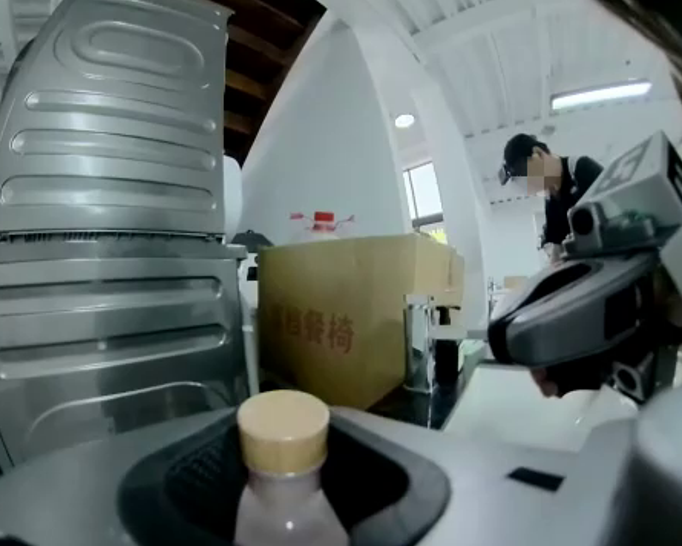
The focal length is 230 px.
Hey, which is nearer the camera, the ribbed metal appliance located at column 103, row 209 or the point at column 285, row 95?

That would be the ribbed metal appliance located at column 103, row 209.

Which one is farther, camera-wise: the point at column 85, row 247 or the tan cap located at column 284, row 433?

The point at column 85, row 247 is further away.

Between the point at column 492, row 379 and the point at column 449, row 194, which is further from where the shot was taken?

My answer is the point at column 449, row 194.

Who's closer to the camera, the point at column 324, row 189 or the point at column 419, row 103?

The point at column 324, row 189 is nearer the lens.

Depth estimate for the point at column 272, row 373, please. Measure in cm.

It's about 72.5 cm away.

how far is it the ribbed metal appliance located at column 103, row 209 to the tan cap located at column 284, row 433
Measure in cm.

About 41.8 cm.

how far away is the point at column 492, row 379 from the point at column 419, row 103
Measure in cm.

Around 212.4 cm.

Report the point-to-point distance between the point at column 85, row 247 and the point at column 272, row 373. Measure in cm.

~66.3 cm

